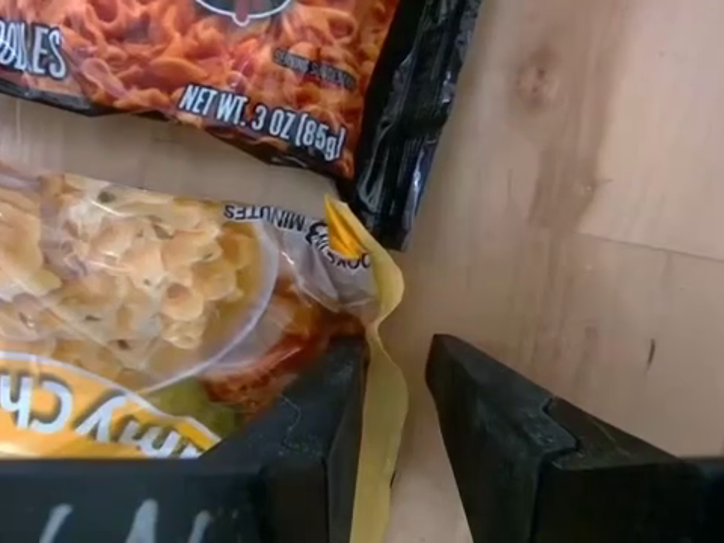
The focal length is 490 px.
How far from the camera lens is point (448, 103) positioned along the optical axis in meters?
0.090

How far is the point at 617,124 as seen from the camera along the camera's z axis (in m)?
0.099

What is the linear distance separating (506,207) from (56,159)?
112mm

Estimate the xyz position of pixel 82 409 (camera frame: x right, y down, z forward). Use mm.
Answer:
(-49, 24, 84)

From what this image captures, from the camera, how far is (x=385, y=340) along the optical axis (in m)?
0.108

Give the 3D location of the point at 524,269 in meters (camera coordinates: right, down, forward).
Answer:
(0.034, 0.000, 0.102)

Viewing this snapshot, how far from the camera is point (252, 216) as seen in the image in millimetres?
88

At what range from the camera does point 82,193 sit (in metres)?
0.086

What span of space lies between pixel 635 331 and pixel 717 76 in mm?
52

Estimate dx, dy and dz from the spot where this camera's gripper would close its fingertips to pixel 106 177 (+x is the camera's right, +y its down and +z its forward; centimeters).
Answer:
(-7.3, -4.4, 1.2)

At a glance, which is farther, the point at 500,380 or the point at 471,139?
the point at 471,139

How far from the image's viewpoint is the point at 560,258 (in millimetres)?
101

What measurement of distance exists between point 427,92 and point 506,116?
23 millimetres

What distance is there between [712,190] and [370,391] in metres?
0.078

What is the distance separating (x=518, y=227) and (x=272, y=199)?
0.055 metres

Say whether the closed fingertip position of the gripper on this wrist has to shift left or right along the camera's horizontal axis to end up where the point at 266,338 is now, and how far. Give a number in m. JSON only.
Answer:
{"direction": "left", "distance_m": 0.026}

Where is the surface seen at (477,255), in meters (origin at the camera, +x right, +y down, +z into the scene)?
(0.024, -0.003, 0.104)

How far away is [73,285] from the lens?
8.4cm

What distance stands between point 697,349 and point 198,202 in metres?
0.100

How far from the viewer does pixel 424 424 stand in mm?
107

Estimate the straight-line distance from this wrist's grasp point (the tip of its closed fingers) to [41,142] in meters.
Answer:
0.108

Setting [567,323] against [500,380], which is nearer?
[500,380]

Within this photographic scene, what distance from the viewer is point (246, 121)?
0.084 m
